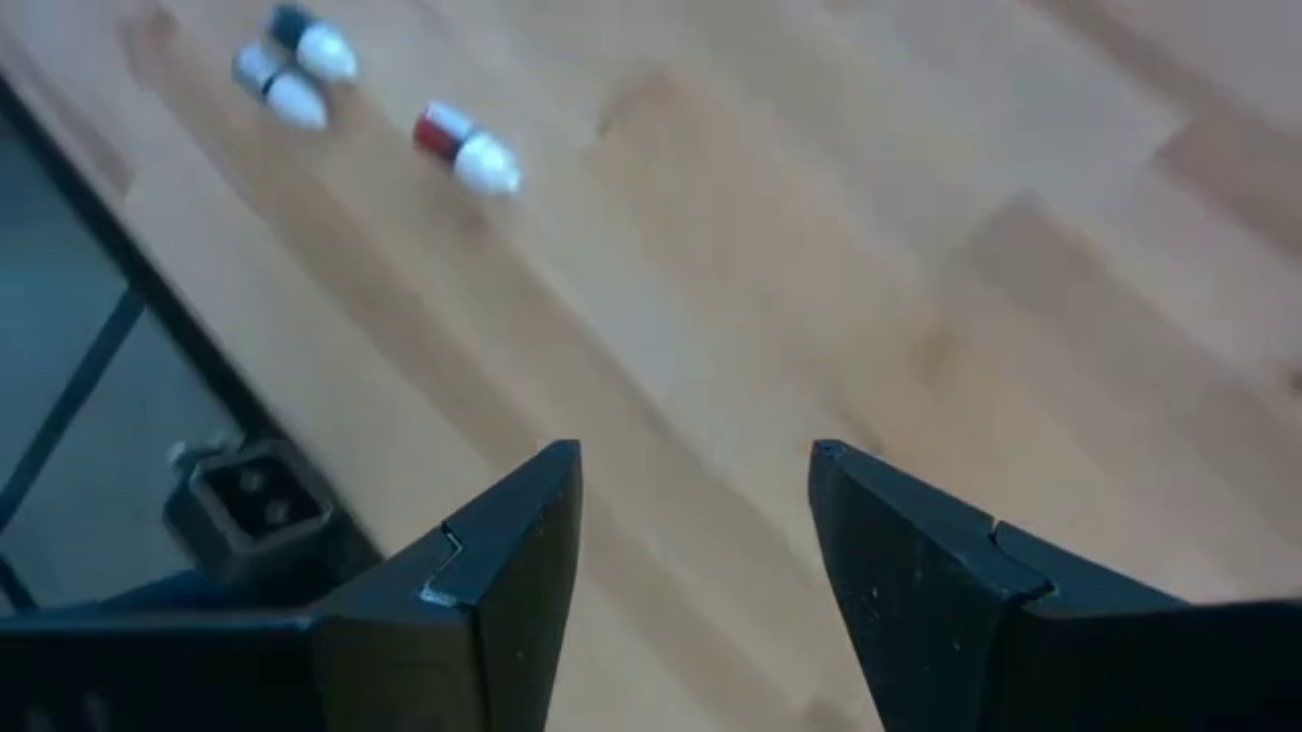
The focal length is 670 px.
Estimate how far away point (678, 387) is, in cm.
24.8
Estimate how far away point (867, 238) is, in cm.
22.4
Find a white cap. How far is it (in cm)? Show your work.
Position in the image: (485, 165)
Edges: (463, 144), (511, 191)
Apparent span = sqrt((511 - 463)^2 + (191 - 144)^2) = 67 px
True span: about 2.4 cm
Depth = focal length * true span / apparent span = 670 * 2.4 / 67 = 24.0 cm
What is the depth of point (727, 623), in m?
0.246
